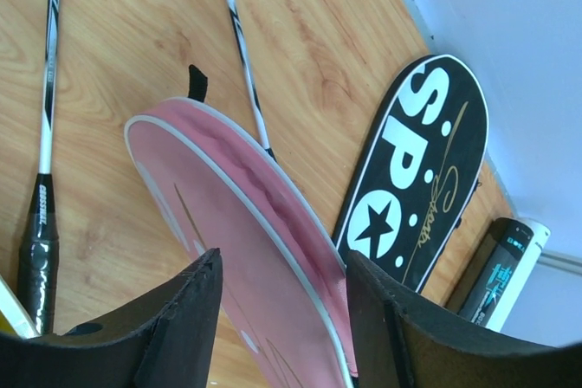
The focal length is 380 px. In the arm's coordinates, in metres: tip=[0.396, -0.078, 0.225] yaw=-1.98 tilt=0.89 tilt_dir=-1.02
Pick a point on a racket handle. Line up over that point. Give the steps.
Racket handle: pixel (39, 244)
Spot straight below the gripper: (283, 255)
Error right in the image ≈ -0.077 m
Error up in the image ≈ -0.033 m (measured in the arm's xy plane; from this camera angle, the point appears above the landing spot)
Image right, in the arm's axes = (cos(yaw), sin(yaw)) = (cos(-1.98), sin(-1.98)) = (-0.398, -0.917)
Image up, in the arm's axes = (-sin(yaw), cos(yaw)) = (0.917, -0.398)
Move = error right × image right + error up × image up = -0.077 × (-0.398, -0.917) + (-0.033) × (0.917, -0.398) = (0.000, 0.084) m
New position = tip + move = (0.396, -0.078) + (0.000, 0.084) = (0.396, 0.006) m
Length of the move = √(0.000² + 0.084²) = 0.084 m
Lined up to begin with (within 0.02 m)? 0.084 ≥ 0.02, so no
